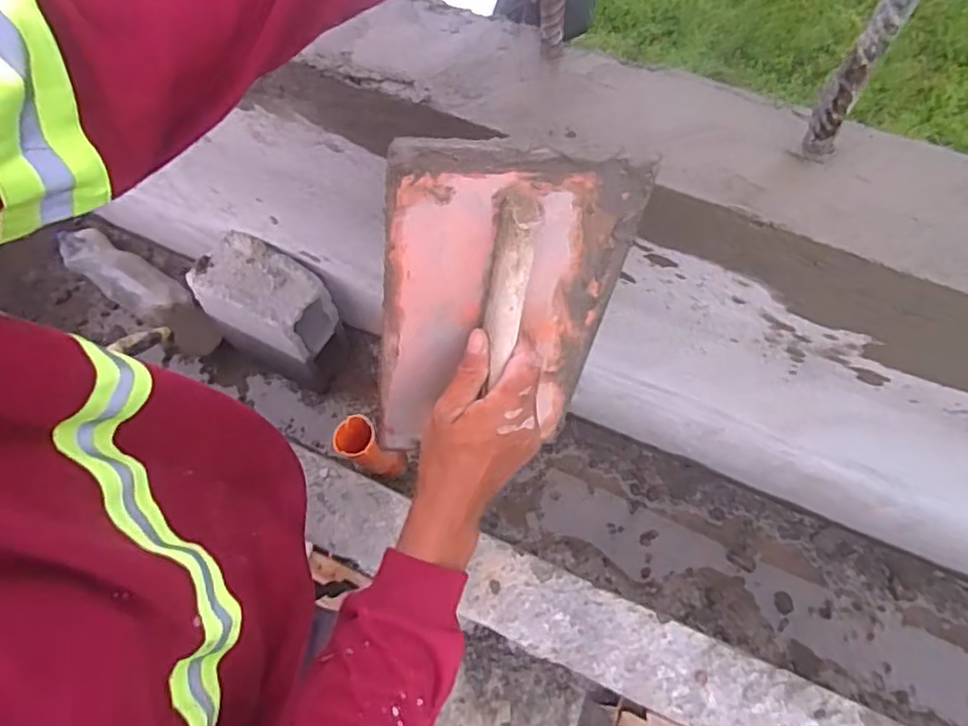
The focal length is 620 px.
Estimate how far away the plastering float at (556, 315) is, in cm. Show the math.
Edge pixels: (412, 139), (412, 451)
True size ≈ 23.4 cm
Apparent size = 451 − 139 = 312 px
Distance from the camera = focal length × true size / apparent size = 620 × 23.4 / 312 = 46.5 cm
